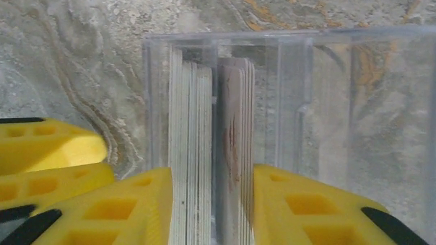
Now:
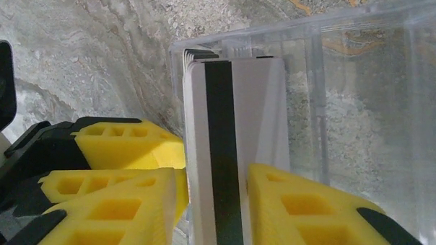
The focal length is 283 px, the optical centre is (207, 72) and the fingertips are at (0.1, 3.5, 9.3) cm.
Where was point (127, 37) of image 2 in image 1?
[52, 22]
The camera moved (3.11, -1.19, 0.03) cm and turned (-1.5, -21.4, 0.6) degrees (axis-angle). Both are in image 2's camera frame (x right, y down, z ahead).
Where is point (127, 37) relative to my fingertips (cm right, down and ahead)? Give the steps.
Same point in image 1: (52, 22)
Lens distortion: small
With the camera's turn undone = (52, 22) rotated by (1.5, 21.4, -0.6) degrees = (170, 21)
Parallax in x = 170 − 127 = 43 px
Pixels from centre = 170 − 207 = -37 px
Depth = (focal length × move right − pixels from centre × move ahead) ÷ parallax = (283 × 3.11 − (-37) × 0.03) ÷ 43 = (880.13 − (-1.11)) ÷ 43 = 881.24 ÷ 43 = 20.5 cm
Right of the camera = (x − centre x) × depth ÷ focal length = (127 − 207) × 20.5 ÷ 283 = -5.8 cm
Down from the camera = (y − centre y) × depth ÷ focal length = (37 − 72) × 20.5 ÷ 283 = -2.5 cm
From the fingertips = (right, down, depth) − fingertips = (-5.8, -2.5, 20.5) − (0.1, 3.5, 9.3) = (-5.9, -6.0, 11.2) cm
Between the fingers? no
